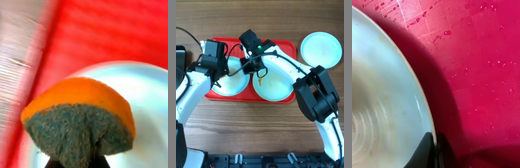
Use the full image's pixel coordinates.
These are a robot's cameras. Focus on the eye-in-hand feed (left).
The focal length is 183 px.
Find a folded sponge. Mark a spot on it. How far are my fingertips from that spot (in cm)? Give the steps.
Where the fingertips would meet: pixel (77, 146), depth ≈ 9.5 cm
Folded sponge: pixel (78, 120), depth ≈ 7.2 cm
Ahead = object depth − fingertip depth = 7.2 − 9.5 = -2.3 cm
Right of the fingertips ≈ 0.1 cm
Down from the fingertips ≈ -1.8 cm
Straight-line distance = √(ahead² + right² + down²) = √((-2.3)² + 0.1² + (-1.8)²) = 2.9 cm
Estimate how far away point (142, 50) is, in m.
0.19
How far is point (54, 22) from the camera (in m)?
0.20
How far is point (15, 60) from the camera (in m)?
0.20
